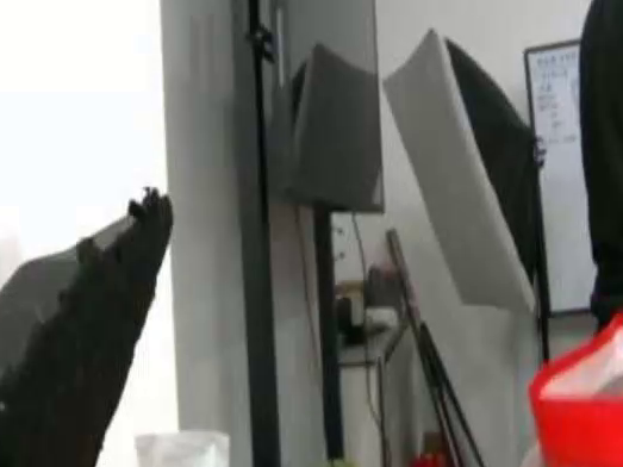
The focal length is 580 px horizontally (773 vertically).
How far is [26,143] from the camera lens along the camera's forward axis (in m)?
0.990

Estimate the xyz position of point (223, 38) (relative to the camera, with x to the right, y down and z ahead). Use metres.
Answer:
(-0.166, -0.281, 1.125)

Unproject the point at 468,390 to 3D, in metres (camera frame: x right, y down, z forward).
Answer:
(0.802, 0.598, 2.876)

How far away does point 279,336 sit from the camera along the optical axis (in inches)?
46.72

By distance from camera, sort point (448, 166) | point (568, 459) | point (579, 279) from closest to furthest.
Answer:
point (568, 459)
point (448, 166)
point (579, 279)

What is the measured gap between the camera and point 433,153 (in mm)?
1881

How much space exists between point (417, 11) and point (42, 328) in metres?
2.900

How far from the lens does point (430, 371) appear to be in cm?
264.9

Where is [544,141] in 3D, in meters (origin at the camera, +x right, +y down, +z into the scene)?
(1.061, -0.312, 2.521)

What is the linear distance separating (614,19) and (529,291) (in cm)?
89.5

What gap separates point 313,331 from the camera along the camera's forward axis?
143.5cm

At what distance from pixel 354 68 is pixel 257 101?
1.049 ft

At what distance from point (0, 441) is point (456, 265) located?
2042mm

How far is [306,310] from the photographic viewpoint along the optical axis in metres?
1.378

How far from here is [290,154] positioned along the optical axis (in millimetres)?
815

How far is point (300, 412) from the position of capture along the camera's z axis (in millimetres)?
1282

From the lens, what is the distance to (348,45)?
3.936 feet

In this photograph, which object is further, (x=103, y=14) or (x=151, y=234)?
(x=103, y=14)

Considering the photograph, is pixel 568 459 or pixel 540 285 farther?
pixel 540 285

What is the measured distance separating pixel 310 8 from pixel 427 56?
2.764ft

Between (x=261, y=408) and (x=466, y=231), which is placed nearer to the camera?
(x=261, y=408)

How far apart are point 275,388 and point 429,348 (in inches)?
67.56

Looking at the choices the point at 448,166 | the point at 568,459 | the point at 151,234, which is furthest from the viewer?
the point at 448,166
